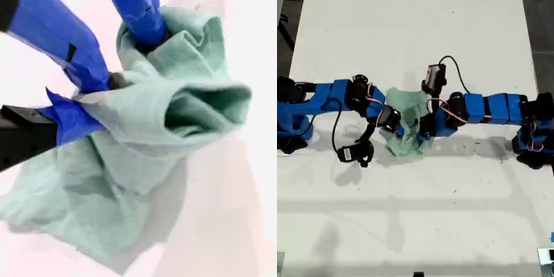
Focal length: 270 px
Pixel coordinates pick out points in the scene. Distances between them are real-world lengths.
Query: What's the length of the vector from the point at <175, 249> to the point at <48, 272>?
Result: Approx. 101 millimetres.
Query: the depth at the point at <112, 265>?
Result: Approx. 173 millimetres.
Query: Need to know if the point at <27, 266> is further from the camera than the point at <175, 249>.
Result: Yes.
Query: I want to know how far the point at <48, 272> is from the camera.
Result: Approx. 195 millimetres.
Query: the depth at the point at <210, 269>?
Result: Approx. 146 millimetres.
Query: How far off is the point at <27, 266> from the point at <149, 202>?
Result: Approx. 114 millimetres.
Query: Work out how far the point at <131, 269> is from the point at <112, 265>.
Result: Approx. 14 millimetres.
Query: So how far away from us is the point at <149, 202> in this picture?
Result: Approx. 177 millimetres.
